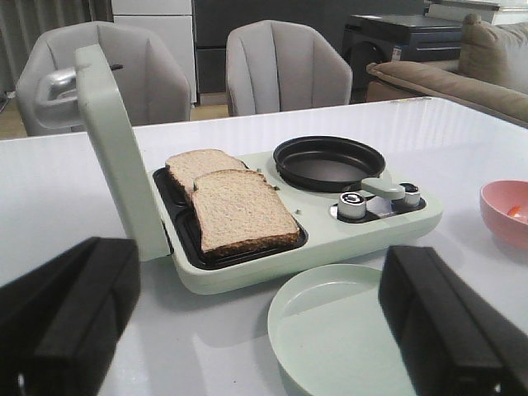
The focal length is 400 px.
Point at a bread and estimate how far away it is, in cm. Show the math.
Position in the image: (242, 216)
Opposite edges: (197, 217), (282, 203)
Span in the image = sqrt((282 - 197)^2 + (217 - 203)^2) = 86 px
Physical span ≈ 10.1 cm
Depth = focal length * physical span / span in the image = 400 * 10.1 / 86 = 47.0 cm
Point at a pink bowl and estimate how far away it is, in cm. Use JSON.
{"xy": [503, 197], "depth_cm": 58.6}
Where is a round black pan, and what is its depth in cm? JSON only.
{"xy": [322, 164], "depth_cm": 63.7}
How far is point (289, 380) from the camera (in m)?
0.353
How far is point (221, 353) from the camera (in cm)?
38.3
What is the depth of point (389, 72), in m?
1.889
